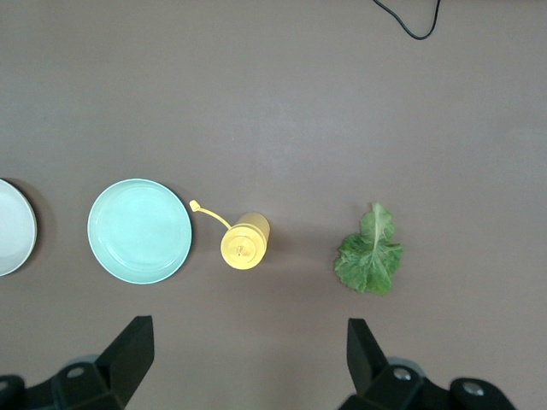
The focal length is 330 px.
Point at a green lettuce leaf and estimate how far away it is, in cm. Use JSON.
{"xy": [365, 265], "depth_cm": 60.4}
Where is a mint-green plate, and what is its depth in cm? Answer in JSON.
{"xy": [139, 228], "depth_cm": 62.9}
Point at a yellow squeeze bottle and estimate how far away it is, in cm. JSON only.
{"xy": [244, 243], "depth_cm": 45.1}
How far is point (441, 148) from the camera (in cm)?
59.0
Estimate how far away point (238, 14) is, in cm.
58.5
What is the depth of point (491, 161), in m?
0.587
